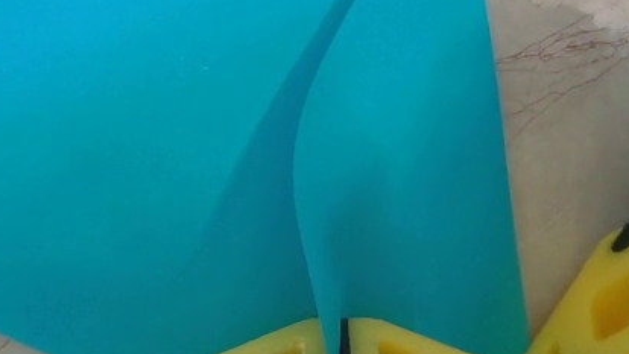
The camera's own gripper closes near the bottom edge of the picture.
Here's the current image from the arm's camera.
fingertip approach offset of the teal paper seen at [180, 102] (inches) = 0.3
shift to point the fingers at the teal paper seen at [180, 102] (inches; use signs: + is right and up) = [-0.9, 1.5]
